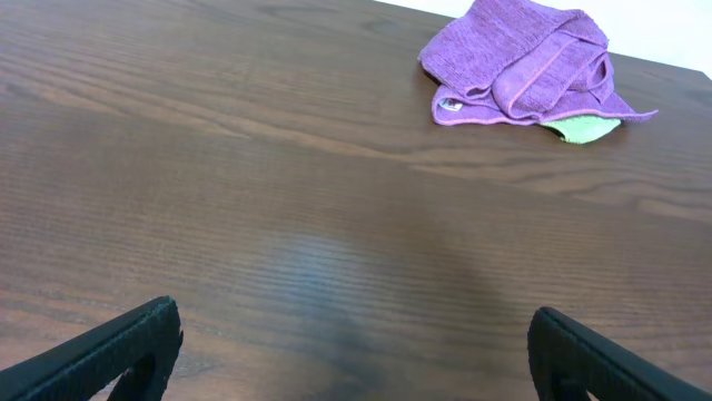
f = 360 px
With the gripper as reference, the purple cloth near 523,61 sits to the right.
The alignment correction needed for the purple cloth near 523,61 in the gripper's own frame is 7.1 in right and 1.8 in up.
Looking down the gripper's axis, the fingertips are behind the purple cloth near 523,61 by 13.5 in.
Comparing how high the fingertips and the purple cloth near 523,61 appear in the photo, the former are lower.
